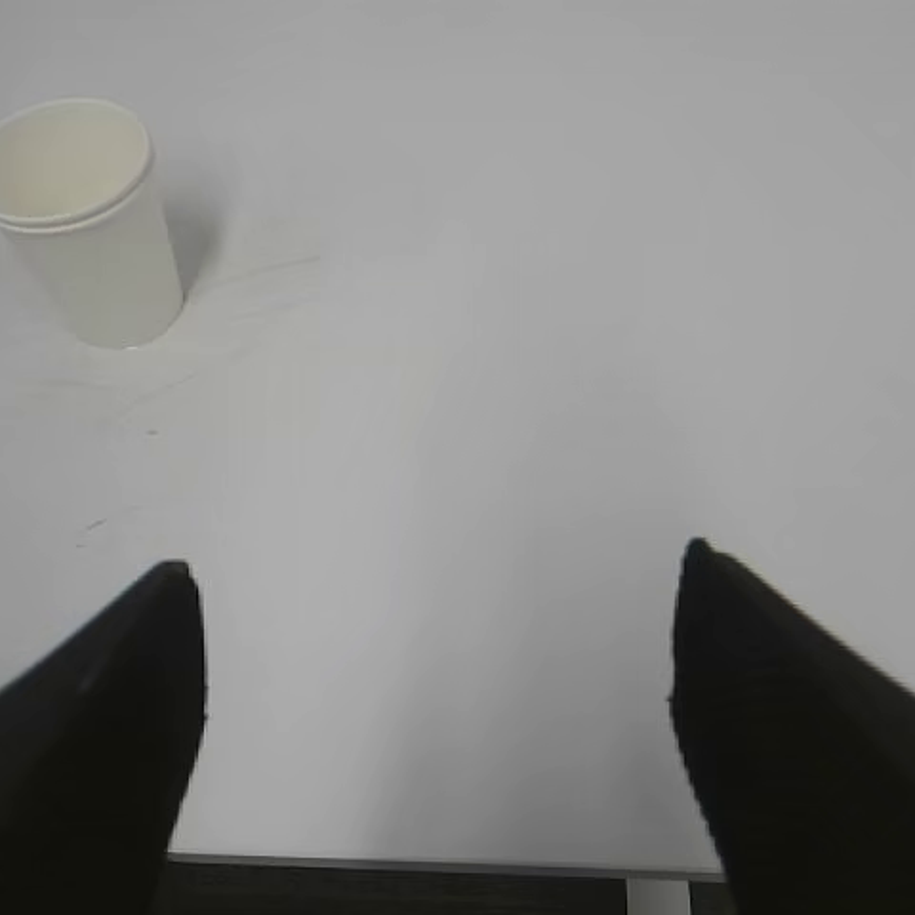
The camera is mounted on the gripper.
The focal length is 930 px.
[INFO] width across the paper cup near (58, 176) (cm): 6.2
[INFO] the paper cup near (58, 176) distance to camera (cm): 40.6
